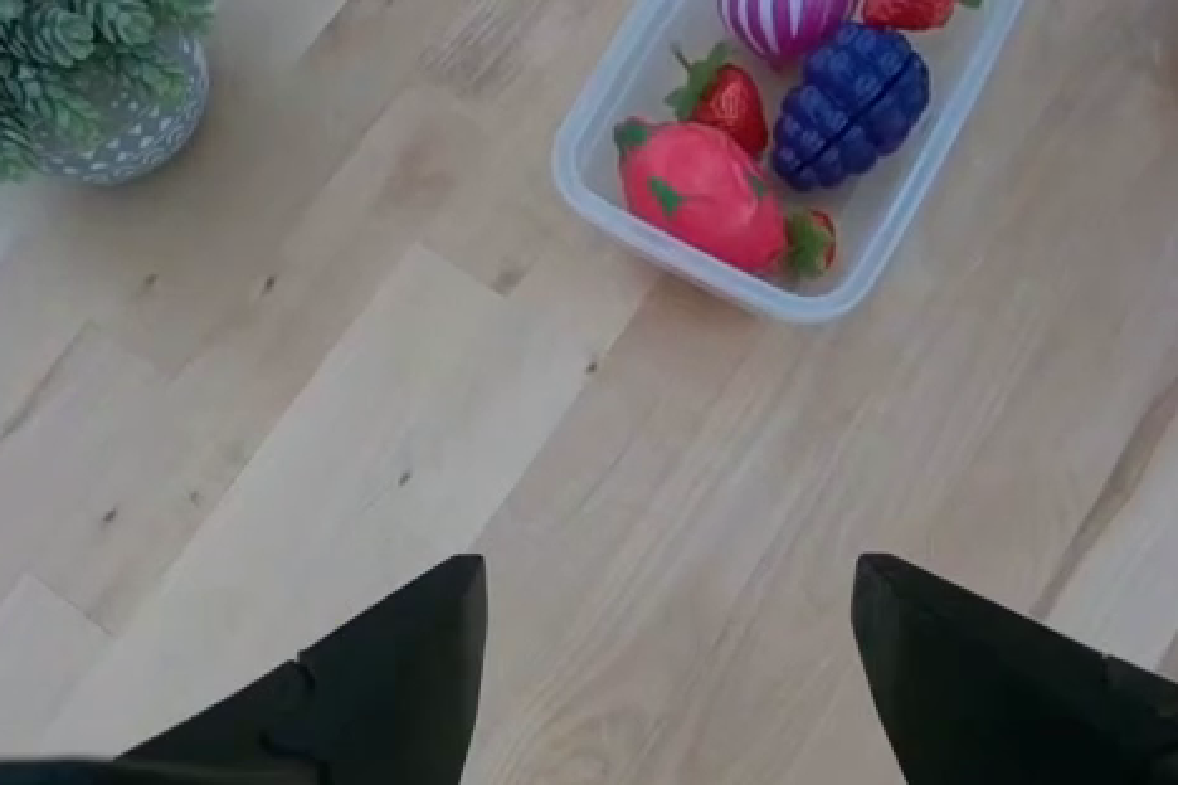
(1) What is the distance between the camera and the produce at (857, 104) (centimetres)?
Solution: 29 centimetres
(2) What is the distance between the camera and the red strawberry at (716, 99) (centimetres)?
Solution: 31 centimetres
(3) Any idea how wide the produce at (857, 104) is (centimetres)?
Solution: 4 centimetres
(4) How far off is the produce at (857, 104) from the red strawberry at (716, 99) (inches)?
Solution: 2 inches
